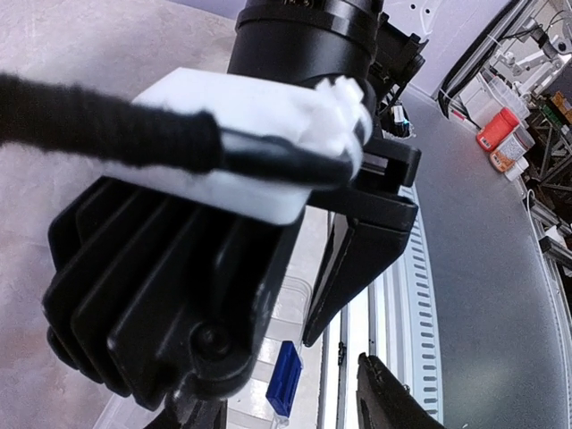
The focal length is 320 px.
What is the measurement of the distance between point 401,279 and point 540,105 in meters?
4.091

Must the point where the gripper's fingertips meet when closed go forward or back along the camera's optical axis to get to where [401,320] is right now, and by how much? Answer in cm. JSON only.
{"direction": "forward", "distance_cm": 17.6}

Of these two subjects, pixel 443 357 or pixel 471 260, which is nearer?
pixel 443 357

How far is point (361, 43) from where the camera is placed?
0.099 m

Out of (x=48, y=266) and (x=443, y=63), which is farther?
(x=443, y=63)

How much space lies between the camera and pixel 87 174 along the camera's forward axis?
22.6cm

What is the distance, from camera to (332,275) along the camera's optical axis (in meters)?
0.114

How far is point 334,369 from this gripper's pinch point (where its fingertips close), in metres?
0.150

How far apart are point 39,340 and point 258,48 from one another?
0.211 meters

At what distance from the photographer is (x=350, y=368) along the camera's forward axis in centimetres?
22.8

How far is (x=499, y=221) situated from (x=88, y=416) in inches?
23.60

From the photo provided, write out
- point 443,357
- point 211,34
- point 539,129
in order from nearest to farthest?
1. point 443,357
2. point 211,34
3. point 539,129

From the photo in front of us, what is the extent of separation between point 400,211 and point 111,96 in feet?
1.029

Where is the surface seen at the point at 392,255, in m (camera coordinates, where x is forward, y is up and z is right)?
(0.105, -0.014, 0.036)

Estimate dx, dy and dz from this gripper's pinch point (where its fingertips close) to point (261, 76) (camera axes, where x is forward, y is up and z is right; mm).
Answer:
(4, 97, -10)

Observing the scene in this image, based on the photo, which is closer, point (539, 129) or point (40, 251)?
point (40, 251)

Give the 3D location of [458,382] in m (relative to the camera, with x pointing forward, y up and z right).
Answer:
(0.255, -0.168, 0.172)

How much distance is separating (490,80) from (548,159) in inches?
123.72

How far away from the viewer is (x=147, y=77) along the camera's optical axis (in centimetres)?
31.8

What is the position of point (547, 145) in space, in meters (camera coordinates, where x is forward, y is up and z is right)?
(2.706, 0.803, 2.991)

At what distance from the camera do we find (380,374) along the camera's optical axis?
7.8 cm

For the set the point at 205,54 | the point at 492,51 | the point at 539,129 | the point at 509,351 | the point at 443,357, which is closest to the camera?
the point at 443,357

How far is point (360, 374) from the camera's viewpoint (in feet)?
0.293

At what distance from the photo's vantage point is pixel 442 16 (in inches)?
19.56

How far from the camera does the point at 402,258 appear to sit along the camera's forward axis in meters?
0.315

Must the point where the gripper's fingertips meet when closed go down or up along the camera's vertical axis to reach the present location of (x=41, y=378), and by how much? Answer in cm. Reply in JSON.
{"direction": "down", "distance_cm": 5.2}

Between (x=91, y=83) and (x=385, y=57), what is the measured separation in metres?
0.356
